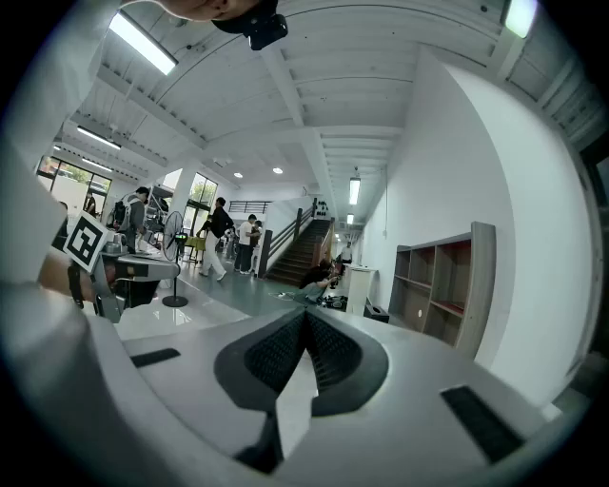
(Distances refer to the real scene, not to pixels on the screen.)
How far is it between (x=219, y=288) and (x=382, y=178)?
3.83 metres

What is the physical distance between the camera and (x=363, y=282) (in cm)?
212.7

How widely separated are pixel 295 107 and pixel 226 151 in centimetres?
165.7

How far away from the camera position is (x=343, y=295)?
9.100 feet

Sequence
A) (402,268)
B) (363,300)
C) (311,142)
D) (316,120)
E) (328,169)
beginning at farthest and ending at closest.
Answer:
(328,169) > (363,300) > (311,142) > (316,120) > (402,268)

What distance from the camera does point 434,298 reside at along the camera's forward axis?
539 mm

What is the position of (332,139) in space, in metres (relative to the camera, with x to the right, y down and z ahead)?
(0.396, -1.539, 1.973)

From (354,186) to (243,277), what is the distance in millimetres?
3388

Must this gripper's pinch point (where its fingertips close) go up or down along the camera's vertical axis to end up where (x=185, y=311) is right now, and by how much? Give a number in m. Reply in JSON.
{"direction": "down", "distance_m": 1.024}

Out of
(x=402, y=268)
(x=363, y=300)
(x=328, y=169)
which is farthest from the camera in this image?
(x=328, y=169)

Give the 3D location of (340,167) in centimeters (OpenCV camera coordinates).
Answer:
(66.6, -141.6, 270.2)

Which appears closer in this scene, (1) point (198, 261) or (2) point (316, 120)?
(2) point (316, 120)

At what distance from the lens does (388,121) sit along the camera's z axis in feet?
4.27

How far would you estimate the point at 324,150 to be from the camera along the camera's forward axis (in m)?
2.26

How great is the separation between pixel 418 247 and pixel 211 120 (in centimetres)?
312.9

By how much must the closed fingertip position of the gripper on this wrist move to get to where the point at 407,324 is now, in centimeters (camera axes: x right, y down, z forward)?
(75.9, 59.8, 74.5)

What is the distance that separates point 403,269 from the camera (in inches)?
44.32

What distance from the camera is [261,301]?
2.21 m

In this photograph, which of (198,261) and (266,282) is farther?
(198,261)

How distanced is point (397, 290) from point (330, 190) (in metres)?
2.83

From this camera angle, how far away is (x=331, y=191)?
3516 millimetres

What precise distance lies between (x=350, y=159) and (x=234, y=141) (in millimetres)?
2026

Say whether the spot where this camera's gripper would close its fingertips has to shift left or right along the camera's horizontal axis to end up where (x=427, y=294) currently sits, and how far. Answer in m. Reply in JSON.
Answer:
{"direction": "right", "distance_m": 0.803}

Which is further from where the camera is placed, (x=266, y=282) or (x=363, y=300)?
(x=266, y=282)

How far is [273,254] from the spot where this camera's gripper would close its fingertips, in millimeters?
4162

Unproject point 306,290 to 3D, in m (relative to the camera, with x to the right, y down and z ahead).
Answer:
(-0.004, 0.984, 2.595)

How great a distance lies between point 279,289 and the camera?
2.97 meters
